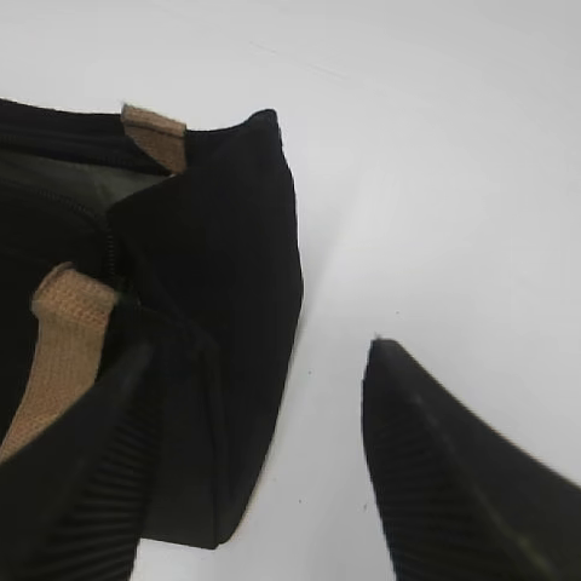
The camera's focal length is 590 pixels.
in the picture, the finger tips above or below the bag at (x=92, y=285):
Below.
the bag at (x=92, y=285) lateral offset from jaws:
Left: 53 millimeters.
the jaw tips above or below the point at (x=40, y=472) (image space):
Above.
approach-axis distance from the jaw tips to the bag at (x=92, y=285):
70 millimeters.
